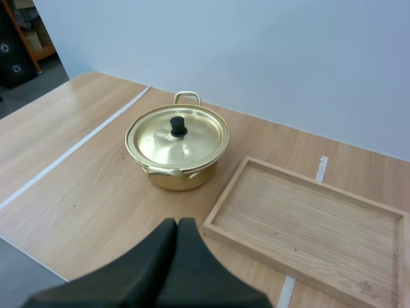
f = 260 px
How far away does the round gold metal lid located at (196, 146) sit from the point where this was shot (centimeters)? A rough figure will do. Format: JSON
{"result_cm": 37}

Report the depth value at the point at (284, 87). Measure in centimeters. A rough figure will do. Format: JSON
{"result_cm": 53}

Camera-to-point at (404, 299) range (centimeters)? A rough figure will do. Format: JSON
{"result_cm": 29}

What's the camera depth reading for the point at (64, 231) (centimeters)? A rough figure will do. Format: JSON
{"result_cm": 37}

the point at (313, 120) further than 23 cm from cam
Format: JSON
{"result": true}

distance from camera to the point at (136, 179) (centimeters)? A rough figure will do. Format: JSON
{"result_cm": 42}

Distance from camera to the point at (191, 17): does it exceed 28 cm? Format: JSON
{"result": true}

